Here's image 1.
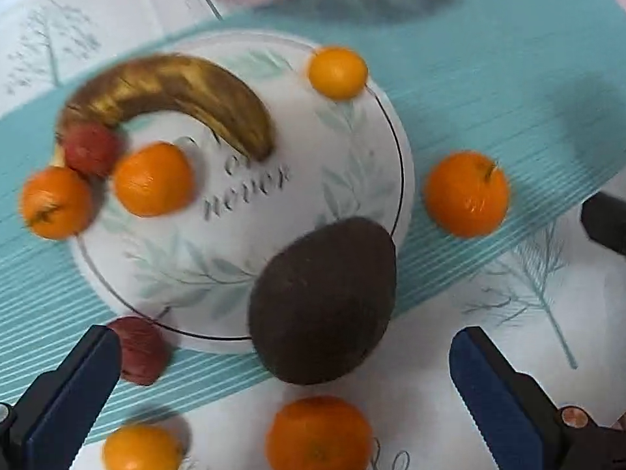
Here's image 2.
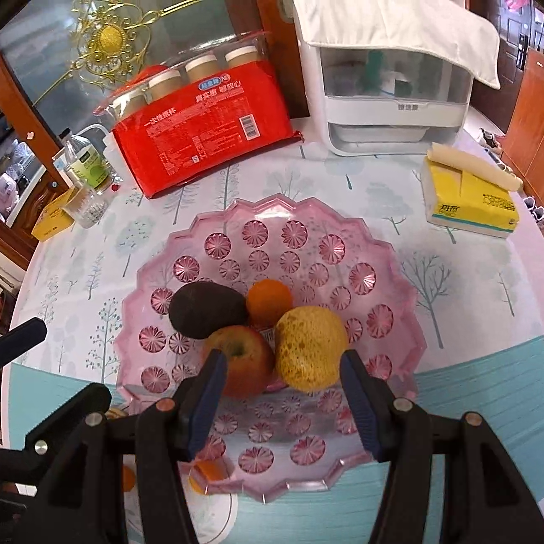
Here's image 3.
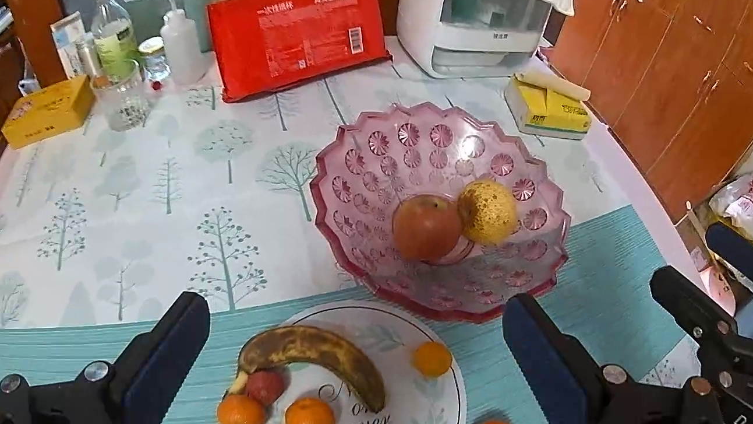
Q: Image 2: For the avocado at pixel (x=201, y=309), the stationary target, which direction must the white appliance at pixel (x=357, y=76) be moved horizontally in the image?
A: left
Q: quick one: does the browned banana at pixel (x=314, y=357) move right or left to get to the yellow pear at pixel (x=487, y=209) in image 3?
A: right
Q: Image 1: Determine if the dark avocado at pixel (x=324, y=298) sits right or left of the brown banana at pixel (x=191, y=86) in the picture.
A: right
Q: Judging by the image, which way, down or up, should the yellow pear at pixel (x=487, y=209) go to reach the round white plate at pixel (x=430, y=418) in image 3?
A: down
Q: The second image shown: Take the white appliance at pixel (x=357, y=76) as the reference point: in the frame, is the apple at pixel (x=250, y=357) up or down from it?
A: down
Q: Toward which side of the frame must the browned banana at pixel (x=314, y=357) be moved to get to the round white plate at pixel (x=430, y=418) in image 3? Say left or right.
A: right
